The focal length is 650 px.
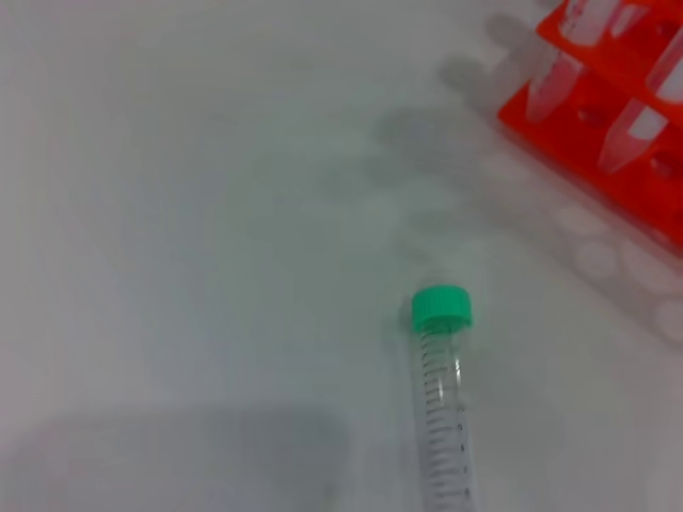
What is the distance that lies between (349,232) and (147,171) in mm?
81

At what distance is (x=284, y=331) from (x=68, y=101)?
129 millimetres

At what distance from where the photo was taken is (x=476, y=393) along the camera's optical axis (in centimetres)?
22.2

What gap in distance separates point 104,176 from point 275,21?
105 mm

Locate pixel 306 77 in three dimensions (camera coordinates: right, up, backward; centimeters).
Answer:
(-1.2, 7.7, -27.8)

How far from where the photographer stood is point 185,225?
24.1 cm

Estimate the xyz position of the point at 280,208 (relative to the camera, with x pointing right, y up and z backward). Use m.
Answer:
(-0.021, 0.019, -0.248)

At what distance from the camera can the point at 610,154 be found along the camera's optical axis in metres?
0.253

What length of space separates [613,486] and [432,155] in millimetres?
138

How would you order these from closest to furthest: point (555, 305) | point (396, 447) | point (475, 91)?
point (396, 447) < point (555, 305) < point (475, 91)

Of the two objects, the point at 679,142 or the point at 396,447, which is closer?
the point at 396,447

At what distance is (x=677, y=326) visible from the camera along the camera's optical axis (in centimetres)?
24.1

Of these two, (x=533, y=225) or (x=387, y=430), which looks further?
(x=533, y=225)

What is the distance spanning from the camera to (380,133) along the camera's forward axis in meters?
0.268

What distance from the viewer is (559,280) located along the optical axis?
245mm

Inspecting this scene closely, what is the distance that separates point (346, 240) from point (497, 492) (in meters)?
0.101

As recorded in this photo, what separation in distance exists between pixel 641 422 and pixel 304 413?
11.5 cm

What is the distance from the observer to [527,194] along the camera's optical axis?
0.859 ft

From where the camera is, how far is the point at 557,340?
0.234 metres

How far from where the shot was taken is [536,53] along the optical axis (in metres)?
0.297

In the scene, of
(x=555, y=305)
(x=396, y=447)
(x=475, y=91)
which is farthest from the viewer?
(x=475, y=91)

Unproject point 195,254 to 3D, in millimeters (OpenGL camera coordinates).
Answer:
(-50, 2, -236)

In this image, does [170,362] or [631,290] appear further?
[631,290]
